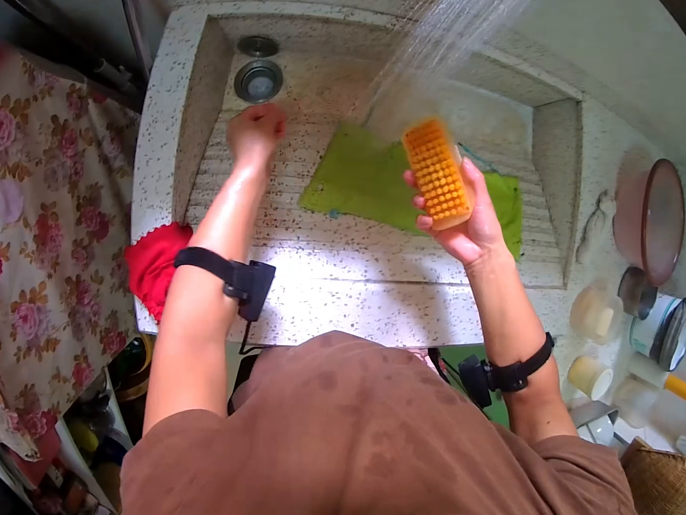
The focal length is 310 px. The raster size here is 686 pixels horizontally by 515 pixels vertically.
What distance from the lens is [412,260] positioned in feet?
1.722

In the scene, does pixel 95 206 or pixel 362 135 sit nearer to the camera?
pixel 95 206

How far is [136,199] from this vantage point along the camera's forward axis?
407mm

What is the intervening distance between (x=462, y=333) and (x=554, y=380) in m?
0.235

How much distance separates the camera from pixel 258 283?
1.149ft

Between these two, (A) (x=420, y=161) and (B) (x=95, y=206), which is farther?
(B) (x=95, y=206)

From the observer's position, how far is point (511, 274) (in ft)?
1.040

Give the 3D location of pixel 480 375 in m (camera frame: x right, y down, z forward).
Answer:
(0.171, 0.150, 0.342)

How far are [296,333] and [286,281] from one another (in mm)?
84

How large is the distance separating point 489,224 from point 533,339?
0.147m

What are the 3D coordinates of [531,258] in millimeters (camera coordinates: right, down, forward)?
(398, 1, 568)

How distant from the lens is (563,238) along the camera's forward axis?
574mm

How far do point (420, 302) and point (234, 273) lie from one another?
31.6 centimetres

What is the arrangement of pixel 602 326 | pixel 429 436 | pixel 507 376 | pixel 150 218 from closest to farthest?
pixel 429 436 → pixel 507 376 → pixel 150 218 → pixel 602 326

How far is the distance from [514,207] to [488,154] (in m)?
0.153

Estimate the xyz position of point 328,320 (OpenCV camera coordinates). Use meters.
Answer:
(-0.023, 0.100, 0.485)

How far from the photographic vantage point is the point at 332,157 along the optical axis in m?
0.581

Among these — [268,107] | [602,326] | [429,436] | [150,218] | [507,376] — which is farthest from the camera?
[602,326]

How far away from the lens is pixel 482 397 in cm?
34.6

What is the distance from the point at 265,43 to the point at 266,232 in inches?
16.00

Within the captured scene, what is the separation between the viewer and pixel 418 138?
33.2 cm

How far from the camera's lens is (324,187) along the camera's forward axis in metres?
0.549

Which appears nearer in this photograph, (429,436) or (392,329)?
(429,436)
